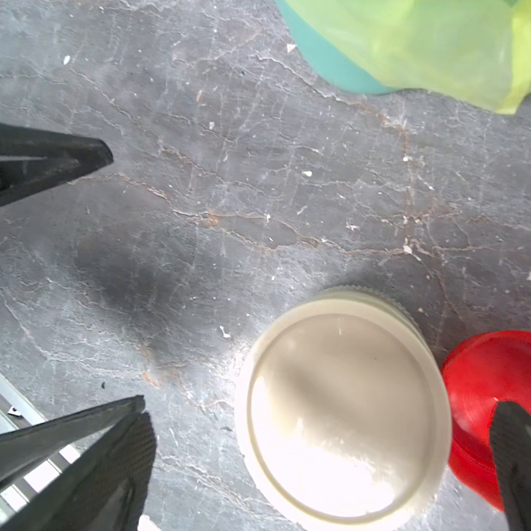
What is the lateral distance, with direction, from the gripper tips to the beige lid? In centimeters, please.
Right: 0.9 centimeters.
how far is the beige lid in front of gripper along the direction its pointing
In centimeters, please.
3.0 centimeters.
